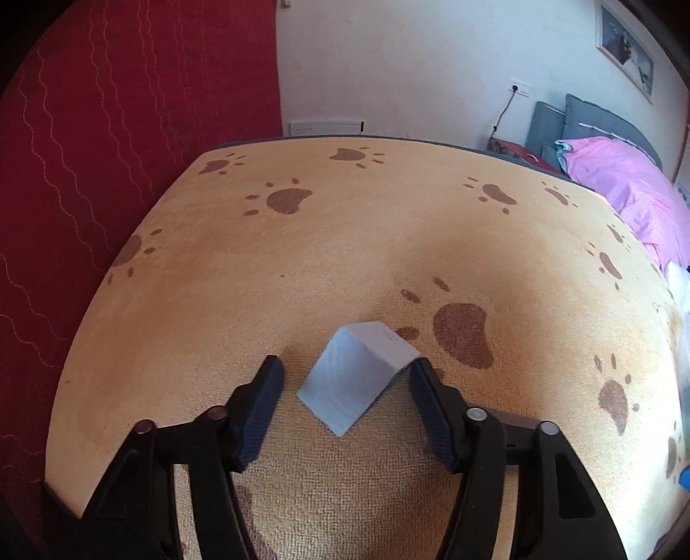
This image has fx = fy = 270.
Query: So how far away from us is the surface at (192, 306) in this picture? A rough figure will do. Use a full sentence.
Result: From where the picture was taken, the surface at (192, 306) is about 144 millimetres away.
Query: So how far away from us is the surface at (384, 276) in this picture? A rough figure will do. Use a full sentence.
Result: From where the picture was taken, the surface at (384, 276) is about 162 millimetres away.
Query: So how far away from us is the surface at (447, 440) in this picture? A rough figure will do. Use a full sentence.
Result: From where the picture was taken, the surface at (447, 440) is about 67 millimetres away.
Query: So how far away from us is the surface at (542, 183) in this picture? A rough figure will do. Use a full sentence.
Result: From where the picture was taken, the surface at (542, 183) is about 291 millimetres away.
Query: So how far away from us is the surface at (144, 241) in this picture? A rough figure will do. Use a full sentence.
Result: From where the picture was taken, the surface at (144, 241) is about 186 millimetres away.
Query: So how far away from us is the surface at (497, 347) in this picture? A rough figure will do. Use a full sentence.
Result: From where the picture was taken, the surface at (497, 347) is about 132 millimetres away.
